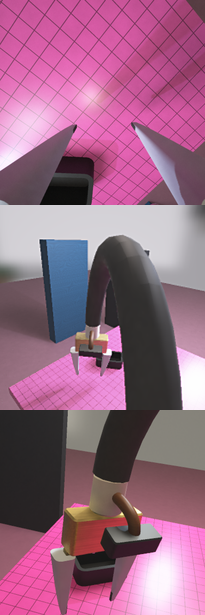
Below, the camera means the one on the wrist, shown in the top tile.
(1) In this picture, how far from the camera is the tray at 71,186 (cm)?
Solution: 20.1 centimetres
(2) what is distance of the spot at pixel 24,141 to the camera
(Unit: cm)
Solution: 18.2 centimetres
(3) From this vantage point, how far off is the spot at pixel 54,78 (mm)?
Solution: 164 millimetres
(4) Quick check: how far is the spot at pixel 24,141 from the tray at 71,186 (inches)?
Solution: 4.7 inches
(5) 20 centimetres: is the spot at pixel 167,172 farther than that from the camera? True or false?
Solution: false
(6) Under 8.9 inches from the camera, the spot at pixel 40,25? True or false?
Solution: true
